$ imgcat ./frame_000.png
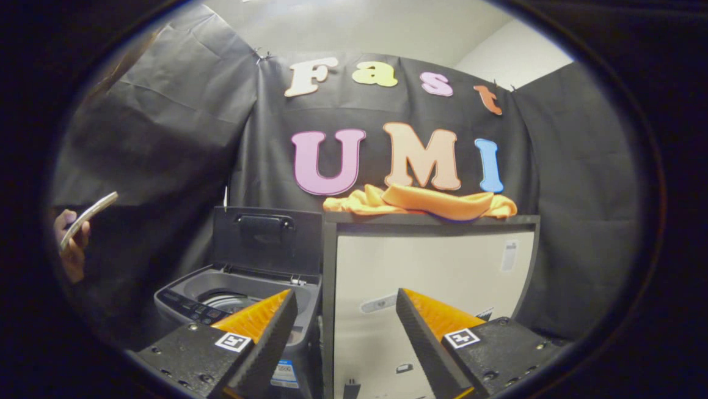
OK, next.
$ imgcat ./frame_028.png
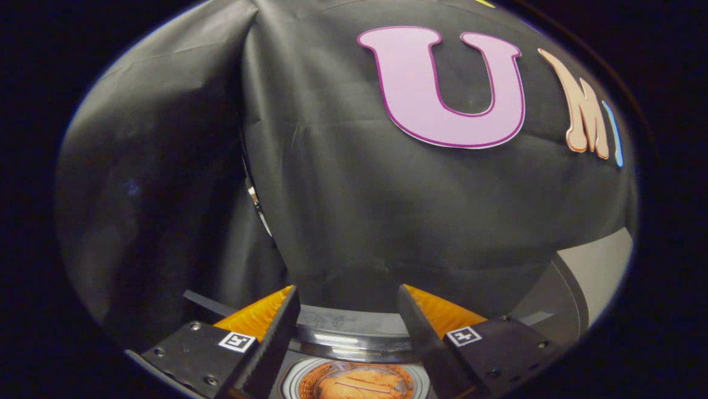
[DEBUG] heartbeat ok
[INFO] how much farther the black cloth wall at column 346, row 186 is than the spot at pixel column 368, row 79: 7.8 cm
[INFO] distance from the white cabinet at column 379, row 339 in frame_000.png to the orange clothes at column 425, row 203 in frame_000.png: 22.3 cm
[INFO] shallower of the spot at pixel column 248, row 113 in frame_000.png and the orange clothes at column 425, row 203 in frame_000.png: The orange clothes at column 425, row 203 in frame_000.png
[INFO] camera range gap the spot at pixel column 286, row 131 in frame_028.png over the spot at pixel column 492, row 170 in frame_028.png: 4.1 cm
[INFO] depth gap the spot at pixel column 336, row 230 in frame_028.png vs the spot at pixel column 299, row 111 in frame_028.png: 7.2 cm
